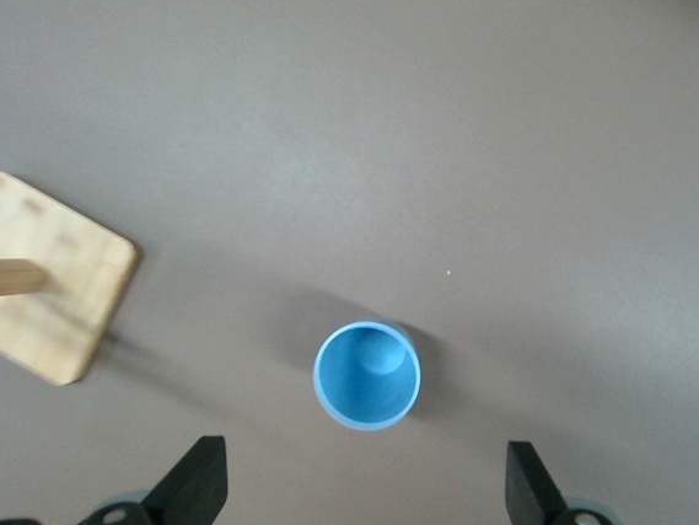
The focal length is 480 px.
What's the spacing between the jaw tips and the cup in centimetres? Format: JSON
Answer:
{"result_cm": 29.0}
